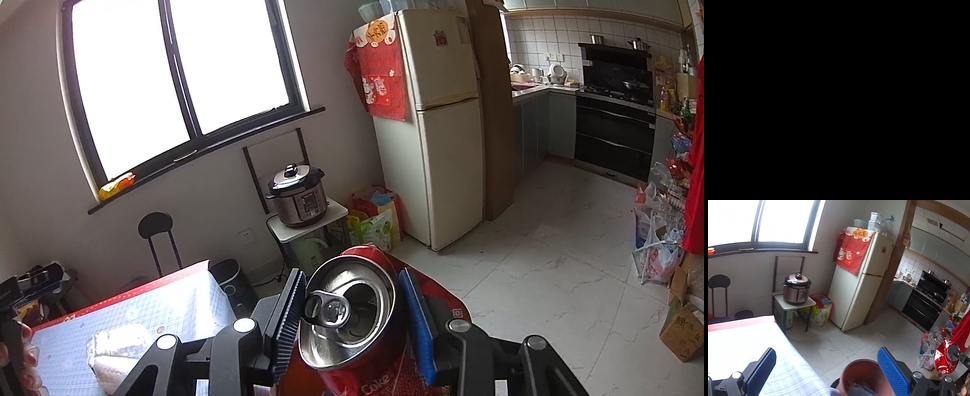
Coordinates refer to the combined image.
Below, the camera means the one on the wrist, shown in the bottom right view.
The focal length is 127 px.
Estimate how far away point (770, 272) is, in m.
1.228
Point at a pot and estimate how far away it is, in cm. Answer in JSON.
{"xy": [860, 361], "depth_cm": 51.1}
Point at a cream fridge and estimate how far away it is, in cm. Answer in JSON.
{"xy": [860, 293], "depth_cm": 145.4}
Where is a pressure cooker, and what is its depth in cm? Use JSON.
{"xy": [796, 289], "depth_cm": 114.2}
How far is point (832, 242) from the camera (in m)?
1.487
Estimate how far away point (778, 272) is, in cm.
130.0
